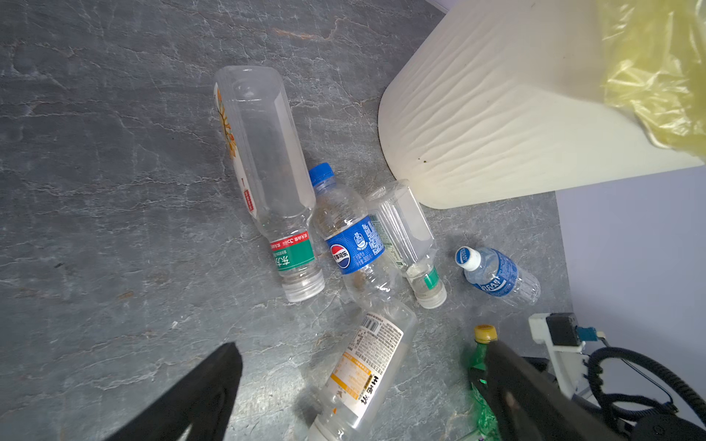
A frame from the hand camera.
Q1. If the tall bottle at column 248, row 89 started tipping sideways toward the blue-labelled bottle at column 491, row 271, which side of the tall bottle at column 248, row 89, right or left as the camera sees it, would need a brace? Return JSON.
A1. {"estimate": "right"}

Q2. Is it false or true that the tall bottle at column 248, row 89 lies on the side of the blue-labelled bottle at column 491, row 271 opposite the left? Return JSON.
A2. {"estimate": "false"}

